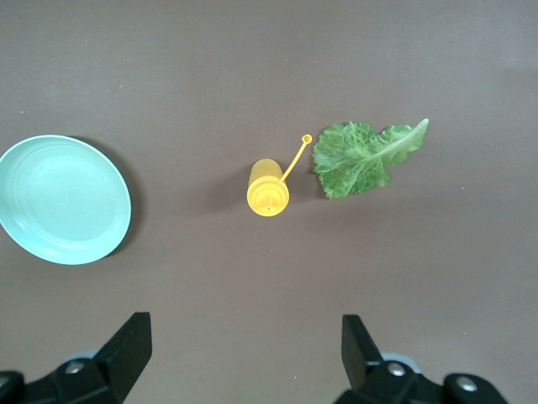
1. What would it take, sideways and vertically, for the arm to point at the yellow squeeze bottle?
right: 0.9 centimeters, up: 4.7 centimeters
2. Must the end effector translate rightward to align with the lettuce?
yes
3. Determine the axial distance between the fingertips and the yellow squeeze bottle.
20.1 centimeters
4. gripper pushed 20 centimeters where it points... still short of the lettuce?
yes
